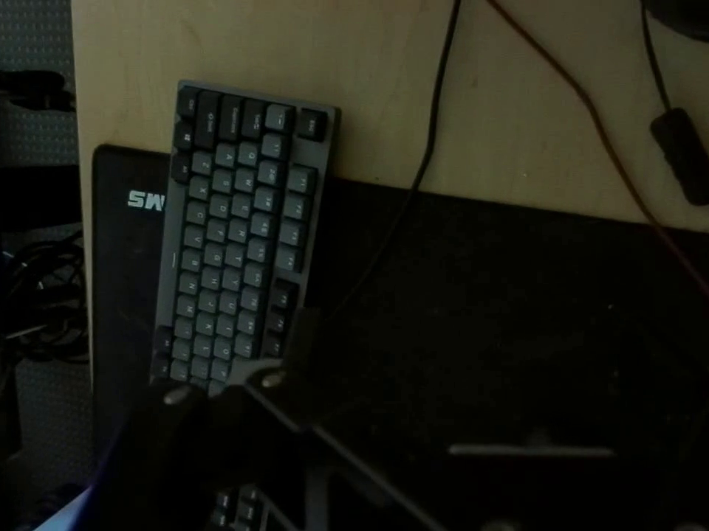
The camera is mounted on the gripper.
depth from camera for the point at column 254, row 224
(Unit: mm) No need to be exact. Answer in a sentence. Relative to the camera, the point at column 254, row 224 sits at a depth of 390mm.
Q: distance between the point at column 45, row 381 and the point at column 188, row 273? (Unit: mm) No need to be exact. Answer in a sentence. The 3D distance between the point at column 45, row 381 and the point at column 188, row 273 comes to 1488mm.
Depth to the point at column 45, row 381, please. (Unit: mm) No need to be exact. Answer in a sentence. Seen from the camera, the point at column 45, row 381 lies at a depth of 1640mm.
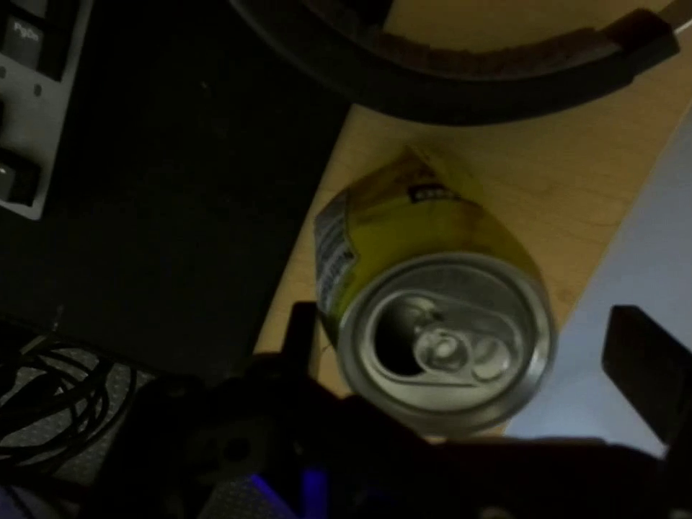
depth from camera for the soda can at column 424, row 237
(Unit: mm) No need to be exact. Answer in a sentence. Relative to the camera, the soda can at column 424, row 237 sits at a depth of 128mm.
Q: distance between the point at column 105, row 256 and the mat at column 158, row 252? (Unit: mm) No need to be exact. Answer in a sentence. The 3D distance between the point at column 105, row 256 and the mat at column 158, row 252 comes to 25mm.
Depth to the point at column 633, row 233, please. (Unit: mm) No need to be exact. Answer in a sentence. Seen from the camera, the point at column 633, row 233 lies at a depth of 806mm.
